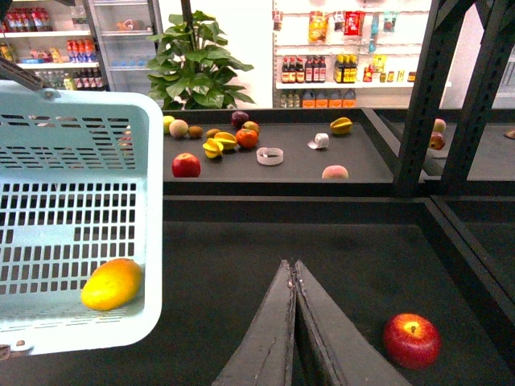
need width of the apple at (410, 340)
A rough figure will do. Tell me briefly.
Edge to edge, the apple at (410, 340) spans 8 centimeters.

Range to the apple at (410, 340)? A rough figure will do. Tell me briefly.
The z-distance from the camera to the apple at (410, 340) is 48 centimeters.

